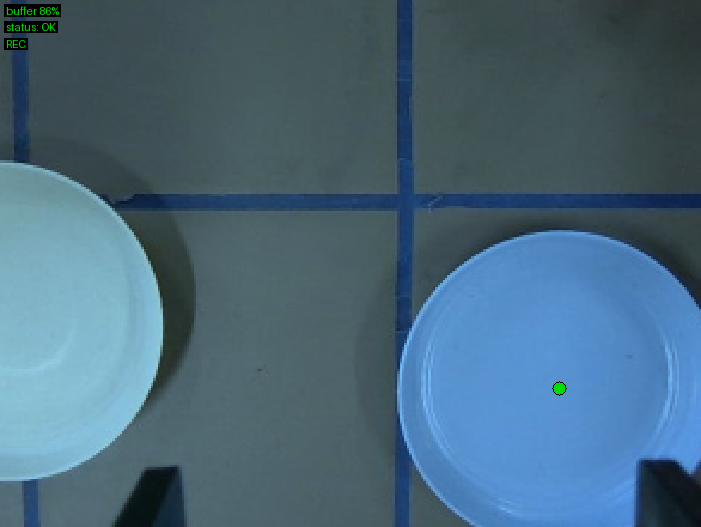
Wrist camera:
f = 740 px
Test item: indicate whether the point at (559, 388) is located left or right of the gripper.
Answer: right
